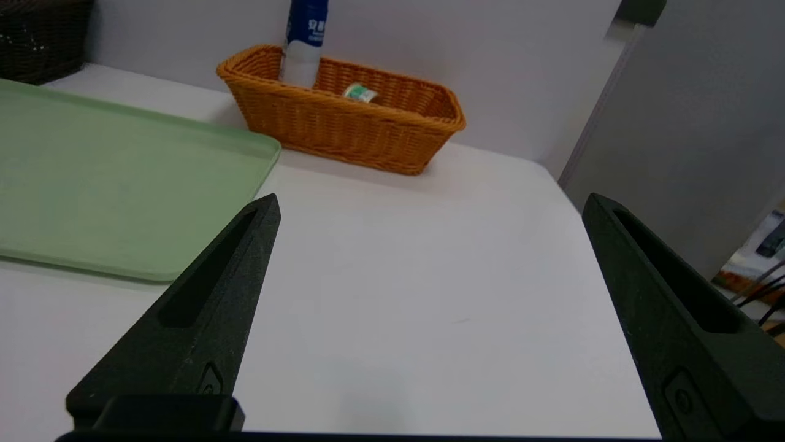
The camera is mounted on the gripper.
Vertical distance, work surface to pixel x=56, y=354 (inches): 0.0
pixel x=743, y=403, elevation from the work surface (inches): 6.9
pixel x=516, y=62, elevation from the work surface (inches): 5.4
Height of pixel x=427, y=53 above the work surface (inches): 4.7
